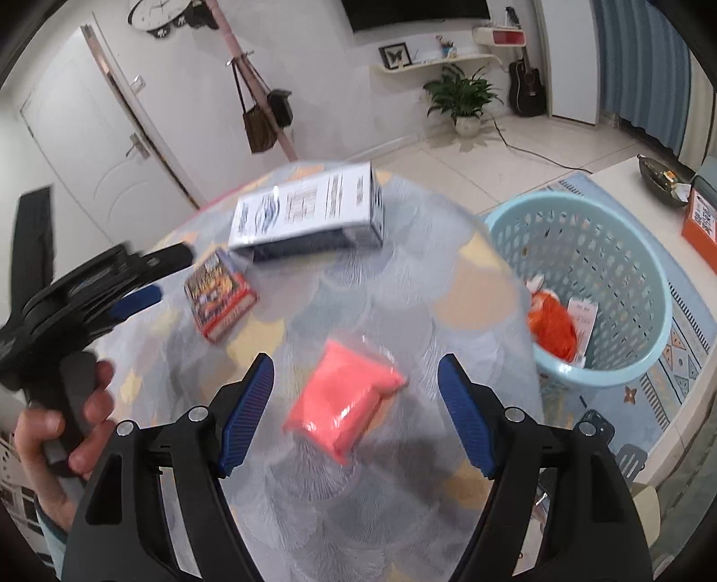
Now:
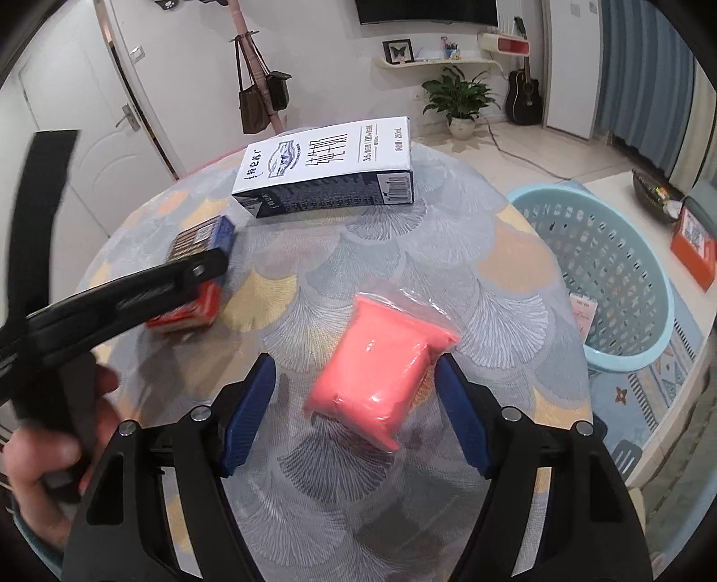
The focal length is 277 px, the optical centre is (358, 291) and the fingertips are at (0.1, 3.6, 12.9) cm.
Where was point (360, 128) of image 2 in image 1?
[328, 182]
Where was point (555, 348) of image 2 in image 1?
[501, 382]
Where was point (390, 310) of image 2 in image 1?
[350, 353]
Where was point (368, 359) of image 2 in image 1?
[331, 393]
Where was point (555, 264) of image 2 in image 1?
[515, 295]
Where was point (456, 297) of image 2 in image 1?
[410, 338]
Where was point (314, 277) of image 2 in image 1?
[297, 321]
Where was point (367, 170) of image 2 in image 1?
[332, 227]
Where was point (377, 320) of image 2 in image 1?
[340, 361]
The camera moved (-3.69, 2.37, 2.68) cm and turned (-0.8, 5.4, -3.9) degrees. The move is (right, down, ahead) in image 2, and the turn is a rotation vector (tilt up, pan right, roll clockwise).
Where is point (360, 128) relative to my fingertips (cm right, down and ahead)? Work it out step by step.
In image 1: (328, 182)
Lens distortion: large, but it has little effect on this depth
Corrected for the turn = (328, 182) rotated by (0.8, -5.4, 3.9) degrees = (309, 173)
Shift in x = 309 - 360 = -51 px
Pixels from centre = 309 - 358 = -49 px
Depth = (focal length * move right - pixels from centre * move ahead) / shift = (277 * (-3.69) - (-49) * 2.68) / (-51) = (-1022.13 - (-131.32)) / (-51) = -890.81 / (-51) = 17.5 cm
Right of the camera ≈ 0.2 cm
Down from the camera ≈ -11.8 cm
From the fingertips = (right, down, depth) - fingertips = (0.2, -11.8, 17.5) - (0.1, 3.6, 12.9) = (0.1, -15.4, 4.6) cm
Between the fingers? no
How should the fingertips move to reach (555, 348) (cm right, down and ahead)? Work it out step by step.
In image 1: (501, 382)
Lens distortion: too large to triangulate
Depth ≈ 11.1 cm
Right of the camera ≈ 9.9 cm
Down from the camera ≈ 2.9 cm
From the fingertips = (right, down, depth) - fingertips = (9.9, 2.9, 11.1) - (0.1, 3.6, 12.9) = (9.8, -0.7, -1.8) cm
Between the fingers? no
